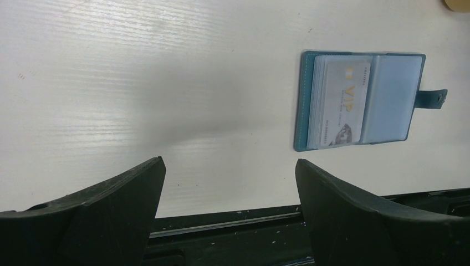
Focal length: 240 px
What distance separates the card holder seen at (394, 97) from the camera (m)? Just the number.
0.268
From the fingertips, how far forward (along the gripper axis) is the thin silvery credit card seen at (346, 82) (m)? Just the number.
0.114
how far left-right is the thin silvery credit card relative to the hand
Use m. Just the number. Count right as positive.
0.113
In the left-right direction, how far is the card holder from the fingers (m)? Just the number. Positive means right.
0.178
